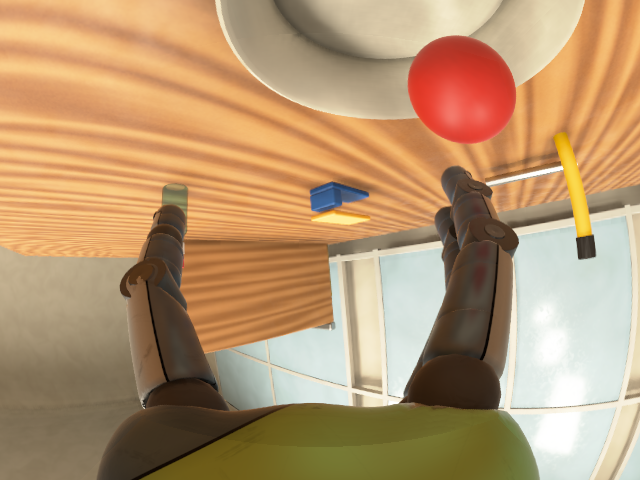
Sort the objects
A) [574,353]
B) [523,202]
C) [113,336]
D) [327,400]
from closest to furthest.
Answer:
1. [523,202]
2. [574,353]
3. [327,400]
4. [113,336]

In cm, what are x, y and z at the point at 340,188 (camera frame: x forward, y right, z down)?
(39.3, 3.1, -7.8)

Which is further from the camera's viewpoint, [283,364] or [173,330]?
[283,364]

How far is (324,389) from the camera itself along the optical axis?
1.878 metres

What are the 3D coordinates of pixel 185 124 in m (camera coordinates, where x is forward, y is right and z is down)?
(0.190, -0.115, -0.099)

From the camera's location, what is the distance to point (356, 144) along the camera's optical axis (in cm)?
27.0

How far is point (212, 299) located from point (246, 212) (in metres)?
0.421

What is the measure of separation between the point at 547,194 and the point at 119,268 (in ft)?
17.705

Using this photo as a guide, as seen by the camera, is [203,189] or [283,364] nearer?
[203,189]

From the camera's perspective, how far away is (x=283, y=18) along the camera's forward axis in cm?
9.7

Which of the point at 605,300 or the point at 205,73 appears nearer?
the point at 205,73

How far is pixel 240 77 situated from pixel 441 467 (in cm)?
20.0

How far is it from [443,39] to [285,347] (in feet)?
7.902

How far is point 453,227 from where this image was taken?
0.111 metres

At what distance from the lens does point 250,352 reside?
2629mm

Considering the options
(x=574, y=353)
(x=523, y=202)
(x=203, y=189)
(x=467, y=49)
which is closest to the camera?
(x=467, y=49)

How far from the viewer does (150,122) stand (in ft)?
0.570

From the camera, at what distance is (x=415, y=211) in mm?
655

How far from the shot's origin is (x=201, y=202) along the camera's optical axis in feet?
1.358

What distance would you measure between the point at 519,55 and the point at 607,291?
141.2 centimetres

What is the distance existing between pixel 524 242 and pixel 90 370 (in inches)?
230.65

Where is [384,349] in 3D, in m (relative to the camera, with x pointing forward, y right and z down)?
(1.532, 0.407, 0.691)

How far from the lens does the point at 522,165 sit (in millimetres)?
330
